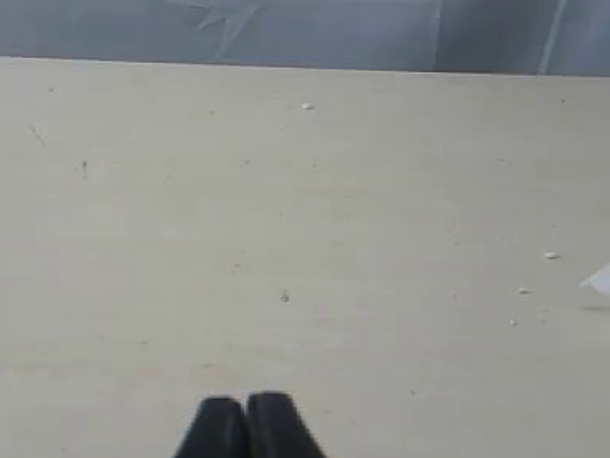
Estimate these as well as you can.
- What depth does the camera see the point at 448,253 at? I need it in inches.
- The depth is 18.0 in.
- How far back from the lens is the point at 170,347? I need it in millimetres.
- Depth: 372 mm.
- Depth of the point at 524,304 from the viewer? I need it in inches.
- I'd estimate 16.7 in.
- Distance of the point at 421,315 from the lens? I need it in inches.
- It's roughly 16.1 in from the lens.
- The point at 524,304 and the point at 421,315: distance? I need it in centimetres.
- It comes to 5.7 cm.
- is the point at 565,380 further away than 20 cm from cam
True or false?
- true
